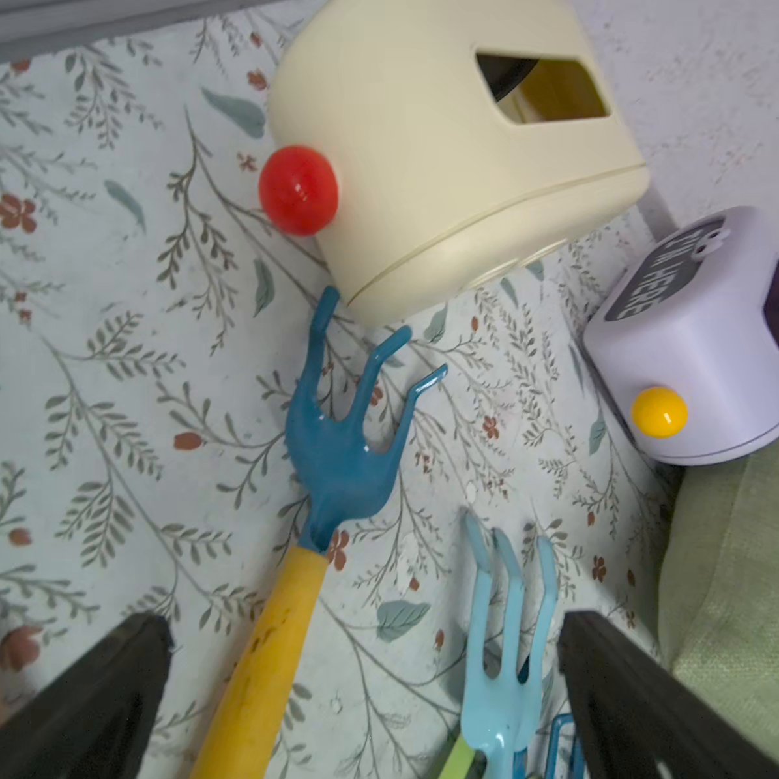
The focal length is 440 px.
From the hand's current position, the lilac toy box near [714, 352] is to the right.
In the plane normal to the approach direction, the tool must move to align with the cream toy box near [444, 135] by 23 mm right and 93 mm up.
Compared with the fingertips, the dark blue rake near [335, 440] sits off to the side by 18 mm left.
Projected onto the approach axis, the distance from the fingertips to the cream toy box near [444, 135] comes to 108 mm.
